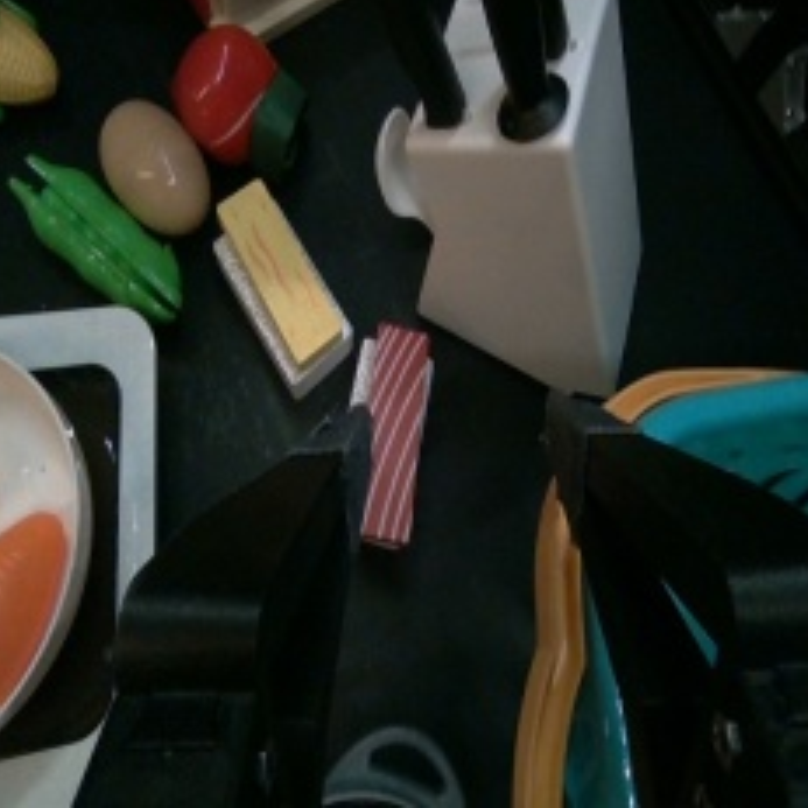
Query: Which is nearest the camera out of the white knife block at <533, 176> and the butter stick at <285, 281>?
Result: The white knife block.
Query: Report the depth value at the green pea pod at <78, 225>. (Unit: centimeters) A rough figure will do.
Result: About 28 centimeters.
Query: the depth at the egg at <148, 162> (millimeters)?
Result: About 277 millimeters.
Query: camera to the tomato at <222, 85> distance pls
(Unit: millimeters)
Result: About 289 millimeters.
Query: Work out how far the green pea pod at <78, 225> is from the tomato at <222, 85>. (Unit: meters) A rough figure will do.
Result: About 0.09 meters.
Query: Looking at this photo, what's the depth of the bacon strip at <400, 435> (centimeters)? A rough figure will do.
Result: About 26 centimeters.
